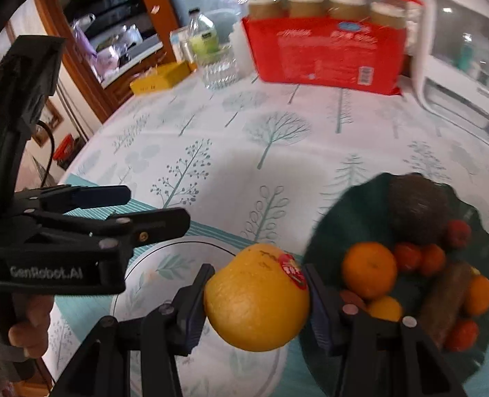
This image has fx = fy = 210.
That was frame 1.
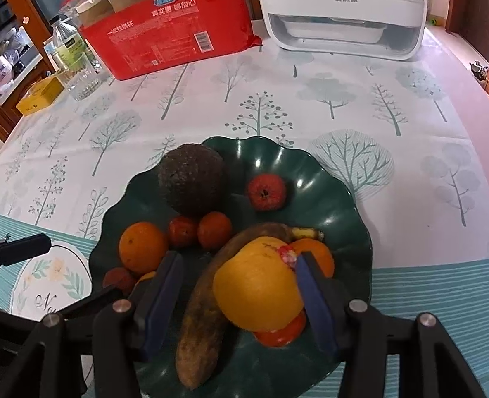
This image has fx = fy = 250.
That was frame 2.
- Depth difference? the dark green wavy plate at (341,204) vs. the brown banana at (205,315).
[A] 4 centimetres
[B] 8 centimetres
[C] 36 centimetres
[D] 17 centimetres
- A
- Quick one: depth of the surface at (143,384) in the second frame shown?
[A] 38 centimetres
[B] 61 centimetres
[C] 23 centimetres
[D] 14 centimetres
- D
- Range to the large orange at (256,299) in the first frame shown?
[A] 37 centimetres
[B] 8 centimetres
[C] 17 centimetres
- B
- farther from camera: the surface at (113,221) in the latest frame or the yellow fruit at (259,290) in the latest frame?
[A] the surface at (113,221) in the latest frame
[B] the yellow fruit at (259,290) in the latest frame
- A
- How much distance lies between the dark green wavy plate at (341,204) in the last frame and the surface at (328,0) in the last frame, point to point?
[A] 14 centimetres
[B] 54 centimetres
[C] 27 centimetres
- C
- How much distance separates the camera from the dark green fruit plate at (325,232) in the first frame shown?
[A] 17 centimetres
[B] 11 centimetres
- A
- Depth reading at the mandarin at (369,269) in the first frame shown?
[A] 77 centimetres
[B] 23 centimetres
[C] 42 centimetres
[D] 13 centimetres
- D
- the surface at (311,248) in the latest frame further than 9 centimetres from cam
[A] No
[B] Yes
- B
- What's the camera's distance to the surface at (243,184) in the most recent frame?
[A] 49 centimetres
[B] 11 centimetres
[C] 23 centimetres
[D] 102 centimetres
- C
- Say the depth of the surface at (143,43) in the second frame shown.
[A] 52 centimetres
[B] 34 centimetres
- B
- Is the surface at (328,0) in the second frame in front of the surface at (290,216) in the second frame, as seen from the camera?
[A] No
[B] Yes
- A
